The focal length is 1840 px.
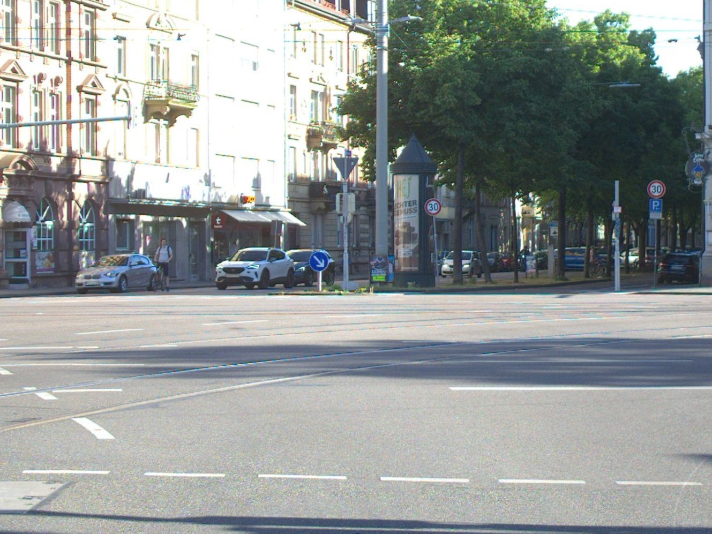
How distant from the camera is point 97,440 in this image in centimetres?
1264

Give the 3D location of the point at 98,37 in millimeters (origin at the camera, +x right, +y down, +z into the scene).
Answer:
(-10437, -9238, 74461)

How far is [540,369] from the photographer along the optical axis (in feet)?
62.8

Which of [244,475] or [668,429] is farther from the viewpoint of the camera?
[668,429]

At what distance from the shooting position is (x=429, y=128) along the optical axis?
233 feet

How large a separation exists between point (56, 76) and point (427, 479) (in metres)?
62.0

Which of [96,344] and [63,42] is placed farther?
[63,42]

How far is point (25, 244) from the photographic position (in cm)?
6997

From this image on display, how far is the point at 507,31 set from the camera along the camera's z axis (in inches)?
2679

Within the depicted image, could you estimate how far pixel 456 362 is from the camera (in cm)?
1984

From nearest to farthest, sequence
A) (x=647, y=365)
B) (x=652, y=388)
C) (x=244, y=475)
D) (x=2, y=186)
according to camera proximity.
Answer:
(x=244, y=475) → (x=652, y=388) → (x=647, y=365) → (x=2, y=186)

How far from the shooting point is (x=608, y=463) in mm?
11926

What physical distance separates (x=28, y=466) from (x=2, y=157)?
57.4 meters

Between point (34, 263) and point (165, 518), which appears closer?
point (165, 518)

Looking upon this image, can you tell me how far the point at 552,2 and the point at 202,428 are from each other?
189ft

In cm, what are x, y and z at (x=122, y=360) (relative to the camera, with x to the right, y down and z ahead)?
(-257, 102, 2031)

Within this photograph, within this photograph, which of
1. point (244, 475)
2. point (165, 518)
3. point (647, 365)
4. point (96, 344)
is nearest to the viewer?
point (165, 518)

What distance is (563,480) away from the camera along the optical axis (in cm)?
1103

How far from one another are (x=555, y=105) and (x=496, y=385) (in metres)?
52.0

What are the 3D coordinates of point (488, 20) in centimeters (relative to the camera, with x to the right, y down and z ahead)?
(508, -942, 7031)

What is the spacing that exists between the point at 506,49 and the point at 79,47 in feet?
56.0

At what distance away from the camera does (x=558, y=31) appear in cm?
6896

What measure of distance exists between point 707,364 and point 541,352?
98.0 inches
